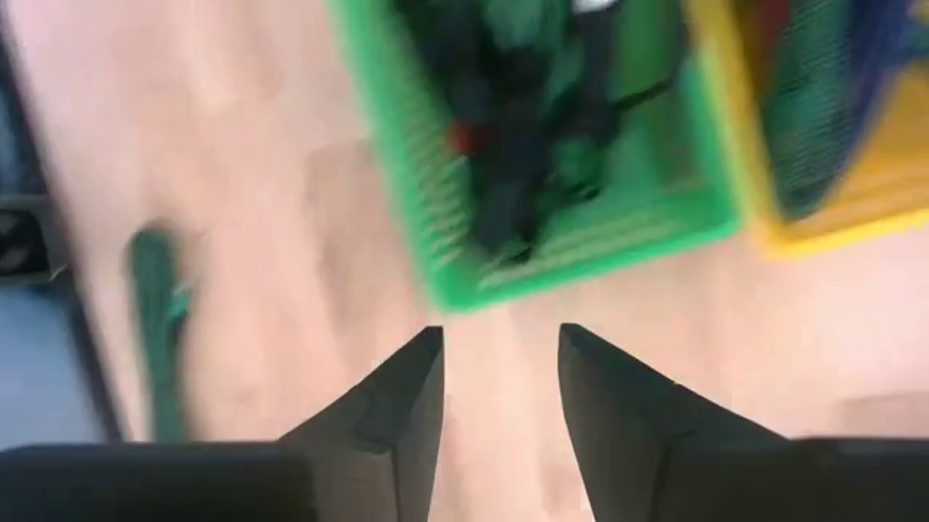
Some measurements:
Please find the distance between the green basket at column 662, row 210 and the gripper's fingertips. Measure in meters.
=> ~0.112 meters.
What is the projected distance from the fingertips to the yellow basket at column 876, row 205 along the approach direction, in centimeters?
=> ~6.6 centimeters.
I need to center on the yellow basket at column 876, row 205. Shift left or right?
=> Right.
